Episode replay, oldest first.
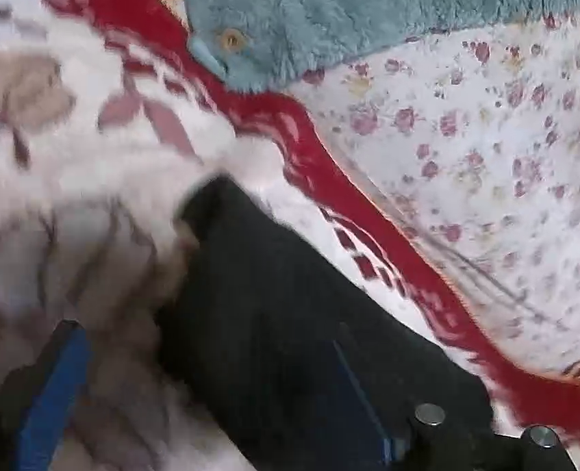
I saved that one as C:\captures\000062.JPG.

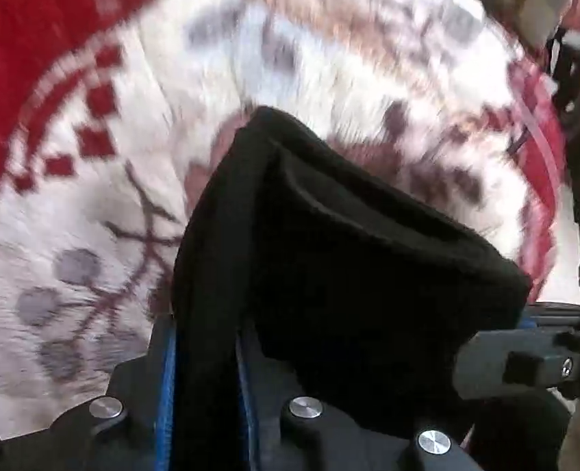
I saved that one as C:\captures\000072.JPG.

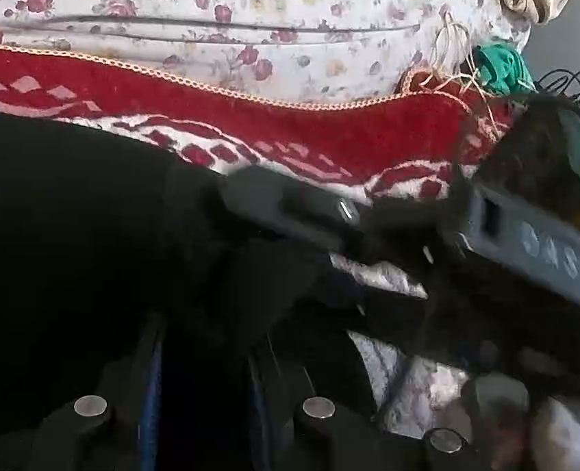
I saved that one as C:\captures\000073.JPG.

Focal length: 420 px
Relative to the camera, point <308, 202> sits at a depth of 4.8 inches.
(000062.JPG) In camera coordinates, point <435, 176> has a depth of 19.2 inches.
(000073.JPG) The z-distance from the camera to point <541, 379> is 4.8 inches.
